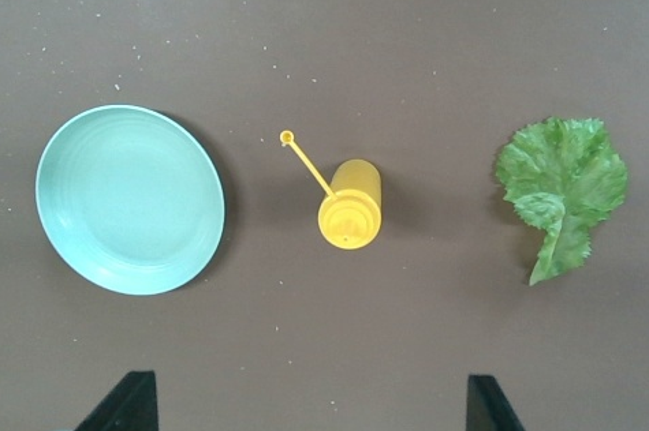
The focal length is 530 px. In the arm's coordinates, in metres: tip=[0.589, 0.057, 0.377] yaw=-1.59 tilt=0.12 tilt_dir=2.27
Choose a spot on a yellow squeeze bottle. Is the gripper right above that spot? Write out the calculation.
Yellow squeeze bottle: pixel (350, 213)
Spot straight below the gripper: (361, 216)
Gap right in the picture ≈ -0.008 m
Gap up in the picture ≈ 0.002 m
Picture right, in the arm's axes = (cos(yaw), sin(yaw)) = (cos(-1.59), sin(-1.59)) = (-0.019, -1.000)
Picture up, in the arm's axes = (-sin(yaw), cos(yaw)) = (1.000, -0.019)
Move = gap right × picture right + gap up × picture up = -0.008 × (-0.019, -1.000) + 0.002 × (1.000, -0.019) = (0.002, 0.008) m
Target = tip + move = (0.589, 0.057) + (0.002, 0.008) = (0.591, 0.065) m
Length of the move = √(0.002² + 0.008²) = 0.008 m
Lined up (within 0.02 m)? 0.008 < 0.02, so yes
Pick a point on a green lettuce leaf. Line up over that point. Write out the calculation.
Green lettuce leaf: pixel (562, 175)
Spot straight below the gripper: (361, 216)
Gap right in the picture ≈ 0.186 m
Gap up in the picture ≈ 0.009 m
Picture right, in the arm's axes = (cos(yaw), sin(yaw)) = (cos(-1.59), sin(-1.59)) = (-0.019, -1.000)
Picture up, in the arm's axes = (-sin(yaw), cos(yaw)) = (1.000, -0.019)
Move = gap right × picture right + gap up × picture up = 0.186 × (-0.019, -1.000) + 0.009 × (1.000, -0.019) = (0.005, -0.186) m
Target = tip + move = (0.589, 0.057) + (0.005, -0.186) = (0.594, -0.129) m
Length of the move = √(0.005² + (-0.186)²) = 0.186 m
Lined up to begin with (within 0.02 m)? 0.186 ≥ 0.02, so no
